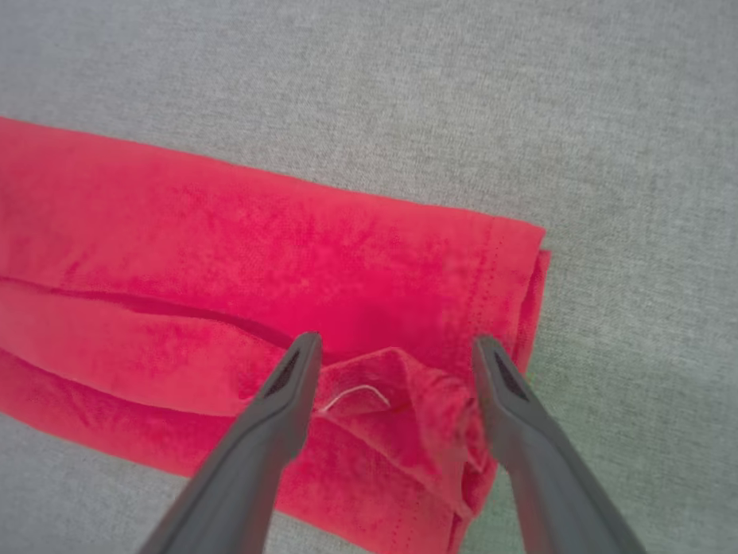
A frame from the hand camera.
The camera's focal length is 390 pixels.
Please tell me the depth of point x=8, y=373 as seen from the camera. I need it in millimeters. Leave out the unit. 166
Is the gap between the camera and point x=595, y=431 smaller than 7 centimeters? No.
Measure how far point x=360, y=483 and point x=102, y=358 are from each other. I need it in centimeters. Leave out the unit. 10.3
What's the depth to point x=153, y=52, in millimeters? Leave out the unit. 205
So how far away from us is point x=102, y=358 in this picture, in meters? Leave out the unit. 0.149
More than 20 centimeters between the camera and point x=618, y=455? No.
